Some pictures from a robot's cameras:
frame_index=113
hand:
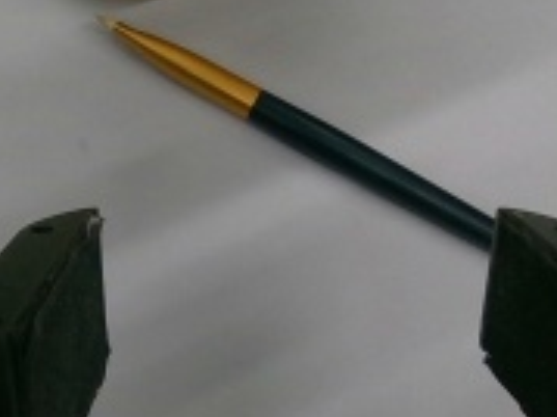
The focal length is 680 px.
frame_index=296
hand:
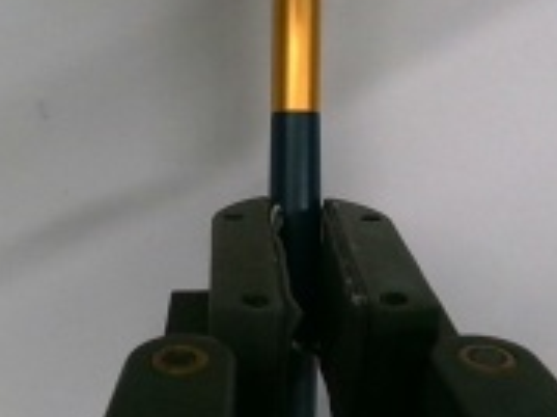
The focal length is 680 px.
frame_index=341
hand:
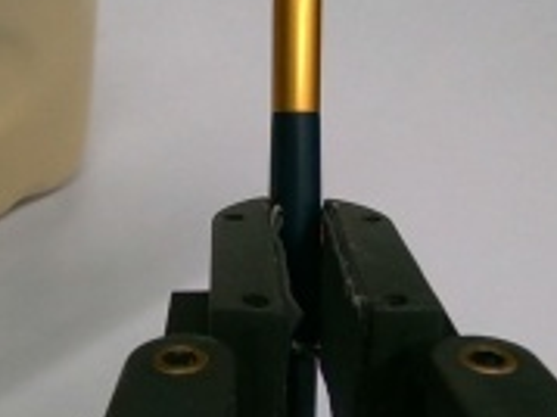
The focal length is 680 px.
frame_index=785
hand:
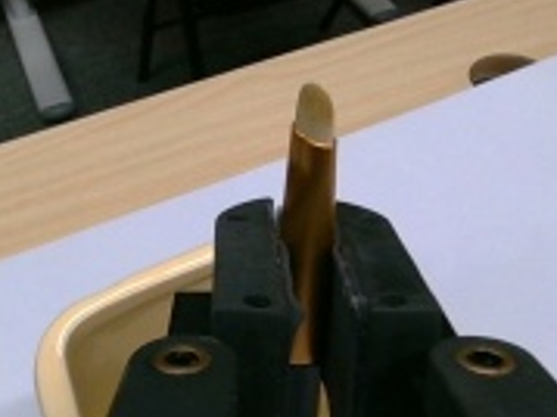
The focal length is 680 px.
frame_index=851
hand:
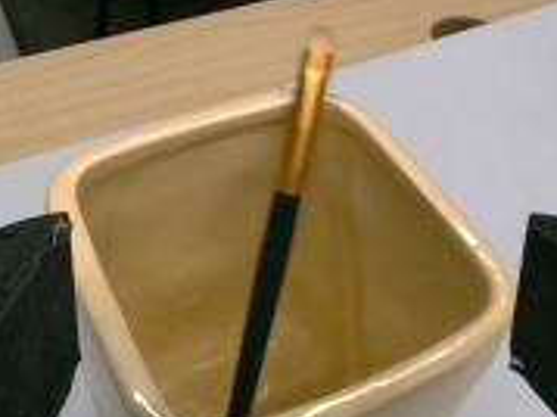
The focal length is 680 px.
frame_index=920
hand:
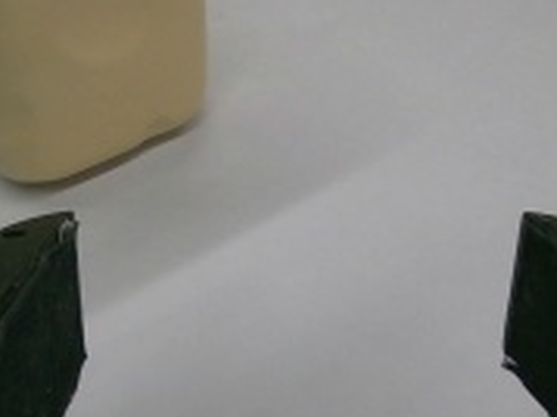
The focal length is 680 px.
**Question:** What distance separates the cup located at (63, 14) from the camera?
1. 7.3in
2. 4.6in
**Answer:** 1.

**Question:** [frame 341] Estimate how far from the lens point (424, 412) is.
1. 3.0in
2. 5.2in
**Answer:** 1.

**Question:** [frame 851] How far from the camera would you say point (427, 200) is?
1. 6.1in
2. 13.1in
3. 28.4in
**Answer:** 1.

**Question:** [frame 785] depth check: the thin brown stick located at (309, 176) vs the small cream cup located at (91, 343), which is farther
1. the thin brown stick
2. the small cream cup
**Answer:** 2.

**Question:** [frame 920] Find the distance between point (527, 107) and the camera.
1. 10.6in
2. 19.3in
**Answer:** 1.

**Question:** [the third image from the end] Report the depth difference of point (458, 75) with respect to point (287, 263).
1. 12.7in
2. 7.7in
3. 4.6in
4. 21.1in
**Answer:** 1.

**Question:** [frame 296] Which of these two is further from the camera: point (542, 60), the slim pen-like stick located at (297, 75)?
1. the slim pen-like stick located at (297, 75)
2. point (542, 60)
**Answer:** 2.

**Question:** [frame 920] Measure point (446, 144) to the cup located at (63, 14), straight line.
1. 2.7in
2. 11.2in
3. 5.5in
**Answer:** 3.

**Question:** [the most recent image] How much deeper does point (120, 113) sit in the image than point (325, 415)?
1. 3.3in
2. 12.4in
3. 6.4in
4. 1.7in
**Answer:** 4.

